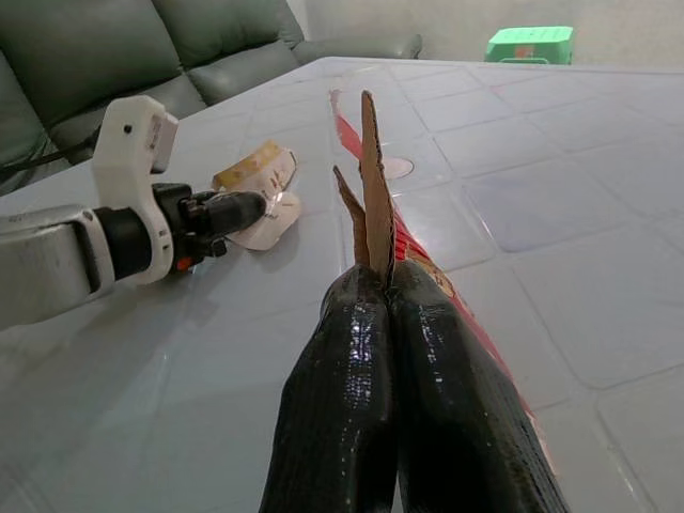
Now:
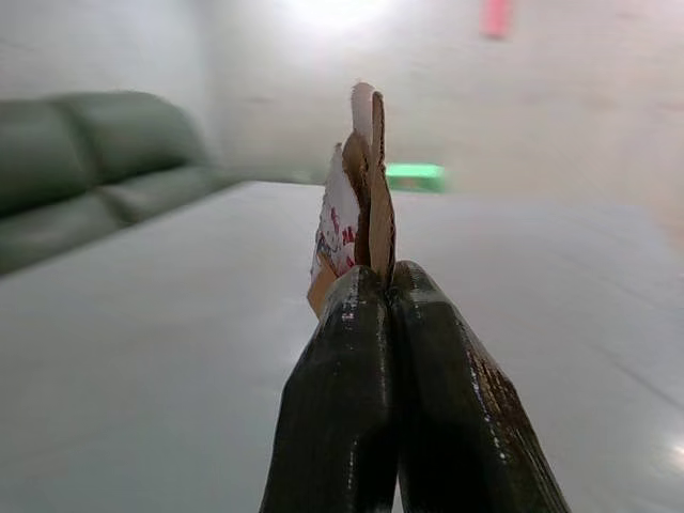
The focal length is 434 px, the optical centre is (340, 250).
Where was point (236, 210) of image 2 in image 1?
[297, 91]
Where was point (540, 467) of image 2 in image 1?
on the gripper
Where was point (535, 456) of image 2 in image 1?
on the gripper
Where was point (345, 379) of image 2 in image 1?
on the gripper
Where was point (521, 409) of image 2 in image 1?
on the gripper
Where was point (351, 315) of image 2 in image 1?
on the gripper
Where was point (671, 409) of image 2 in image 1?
out of view
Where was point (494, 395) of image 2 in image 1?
on the gripper
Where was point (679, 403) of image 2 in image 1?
out of view
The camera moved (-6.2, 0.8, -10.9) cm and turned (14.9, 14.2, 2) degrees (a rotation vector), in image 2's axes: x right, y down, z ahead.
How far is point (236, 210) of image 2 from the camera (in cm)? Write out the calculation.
In image 1: (297, 91)
Lens distortion: small
Without the rotation = (297, 91) rotated by (-14.9, -14.2, -2) degrees = (185, 209)
Disparity in x = 185 - 236 = -51 px
Pixels from centre = 185 - 340 = -155 px
Depth = (focal length * move right - pixels from centre * move ahead) / disparity = (434 * (-6.2) - (-155) * (-10.9)) / (-51) = (-2690.8 - 1689.5) / (-51) = -4380.3 / (-51) = 85.9 cm
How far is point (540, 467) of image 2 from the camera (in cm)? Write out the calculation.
In image 1: it moves with the camera, so can't triangulate
Depth by eye ~ 5.9 cm
